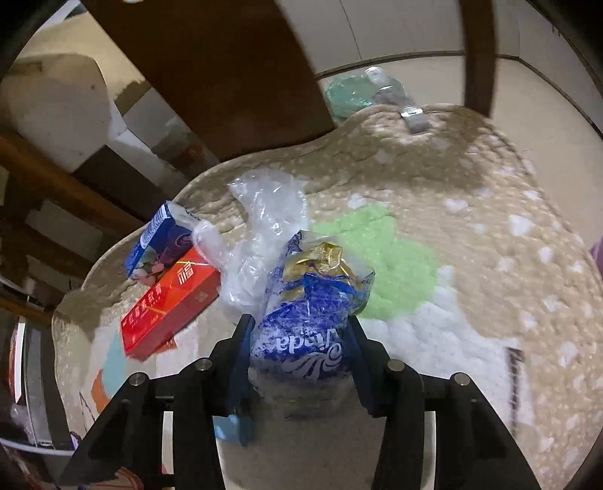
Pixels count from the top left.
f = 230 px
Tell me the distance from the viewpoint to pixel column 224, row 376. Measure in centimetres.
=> 7 cm
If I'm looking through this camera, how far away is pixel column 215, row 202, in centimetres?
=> 19 cm
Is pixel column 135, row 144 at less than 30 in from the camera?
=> no
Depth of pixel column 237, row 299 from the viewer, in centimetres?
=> 12 cm
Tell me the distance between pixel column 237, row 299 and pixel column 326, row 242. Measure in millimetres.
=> 58 mm
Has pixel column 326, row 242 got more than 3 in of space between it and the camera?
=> yes
